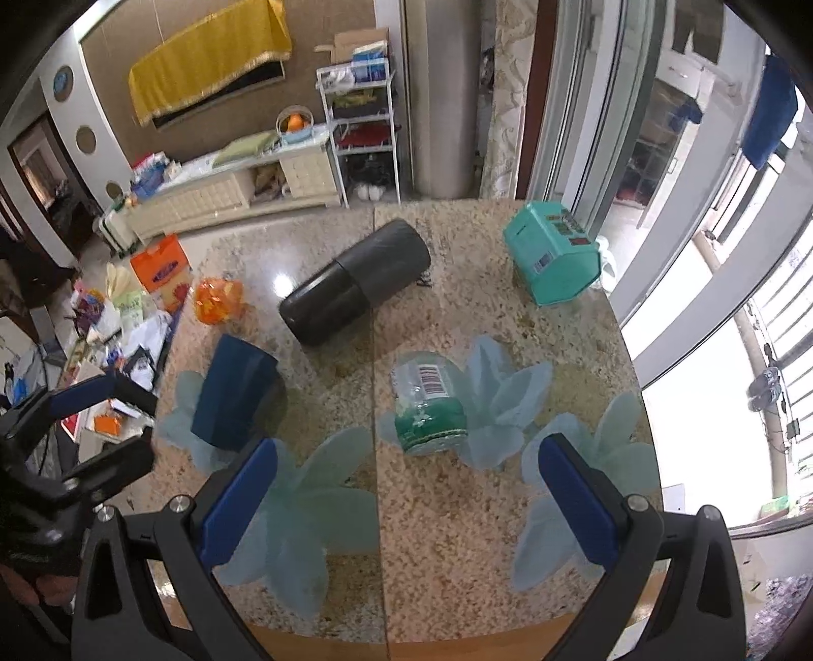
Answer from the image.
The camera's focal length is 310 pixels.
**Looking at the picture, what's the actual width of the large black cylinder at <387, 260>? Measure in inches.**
About 2.7 inches.

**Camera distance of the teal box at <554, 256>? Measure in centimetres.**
About 29.7 centimetres.

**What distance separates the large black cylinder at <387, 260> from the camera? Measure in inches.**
About 13.2 inches.

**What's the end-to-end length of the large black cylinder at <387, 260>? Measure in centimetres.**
About 17.6 centimetres.

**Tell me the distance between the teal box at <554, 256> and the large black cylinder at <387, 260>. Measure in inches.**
About 7.2 inches.

